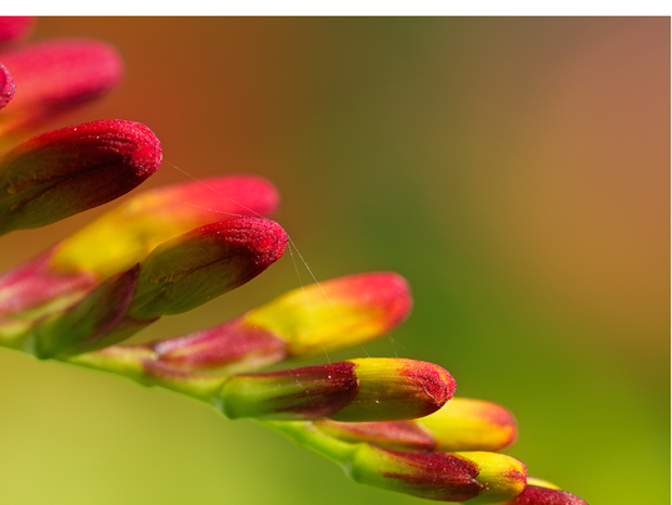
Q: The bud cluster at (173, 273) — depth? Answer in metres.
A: Approximately 0.08 metres.
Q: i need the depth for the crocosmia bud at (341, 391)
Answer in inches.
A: About 3 inches from the camera.
